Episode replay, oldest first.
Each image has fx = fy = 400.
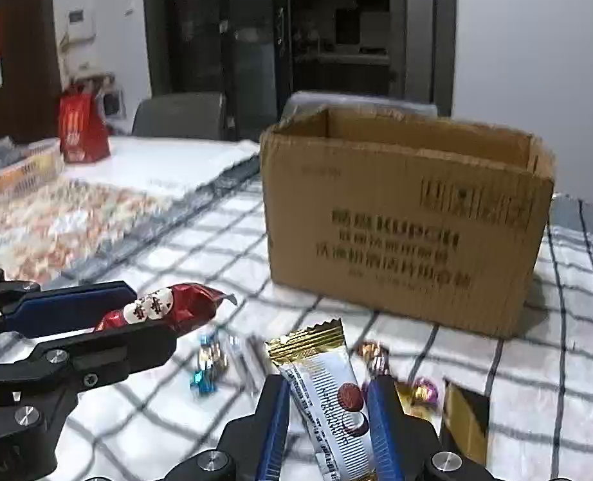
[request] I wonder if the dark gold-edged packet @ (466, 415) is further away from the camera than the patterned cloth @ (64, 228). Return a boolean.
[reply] False
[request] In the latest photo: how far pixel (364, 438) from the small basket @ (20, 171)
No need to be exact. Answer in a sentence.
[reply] The straight-line distance between pixel (364, 438) and the small basket @ (20, 171) is 96 centimeters.
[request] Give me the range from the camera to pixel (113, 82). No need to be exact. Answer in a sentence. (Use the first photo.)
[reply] Measured from the camera, pixel (113, 82) is 208 centimeters away.
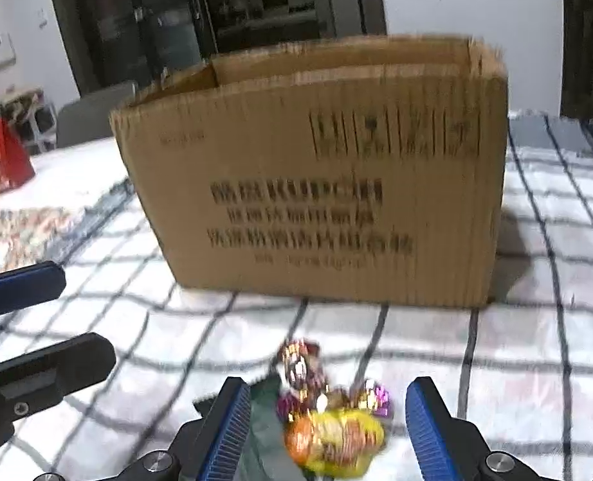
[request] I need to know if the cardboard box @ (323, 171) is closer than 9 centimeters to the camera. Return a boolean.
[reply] False
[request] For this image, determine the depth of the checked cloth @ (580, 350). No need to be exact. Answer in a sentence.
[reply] The camera sees the checked cloth @ (580, 350) at a depth of 19 centimeters.
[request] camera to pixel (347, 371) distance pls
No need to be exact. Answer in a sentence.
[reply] Along the camera's viewing axis, pixel (347, 371) is 22 centimeters out.
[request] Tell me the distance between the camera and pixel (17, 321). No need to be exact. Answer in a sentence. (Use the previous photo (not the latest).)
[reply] The distance between the lens and pixel (17, 321) is 13 centimeters.
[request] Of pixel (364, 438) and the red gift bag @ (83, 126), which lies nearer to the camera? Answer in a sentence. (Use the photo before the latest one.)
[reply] From the camera's viewpoint, the closer of pixel (364, 438) and the red gift bag @ (83, 126) is pixel (364, 438).
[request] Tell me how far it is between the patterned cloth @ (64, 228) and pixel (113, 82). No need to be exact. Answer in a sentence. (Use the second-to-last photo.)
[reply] As the crow flies, the patterned cloth @ (64, 228) to pixel (113, 82) is 193 centimeters.
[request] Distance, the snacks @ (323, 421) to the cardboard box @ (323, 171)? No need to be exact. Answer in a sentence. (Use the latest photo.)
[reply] The actual distance between the snacks @ (323, 421) and the cardboard box @ (323, 171) is close to 13 centimeters.
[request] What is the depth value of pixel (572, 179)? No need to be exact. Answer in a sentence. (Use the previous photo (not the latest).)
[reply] Along the camera's viewing axis, pixel (572, 179) is 116 centimeters out.
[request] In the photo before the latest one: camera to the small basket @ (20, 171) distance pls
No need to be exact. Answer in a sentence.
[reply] The camera's distance to the small basket @ (20, 171) comes out to 76 centimeters.
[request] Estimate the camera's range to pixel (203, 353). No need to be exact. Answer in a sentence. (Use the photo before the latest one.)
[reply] The distance from the camera to pixel (203, 353) is 30 centimeters.
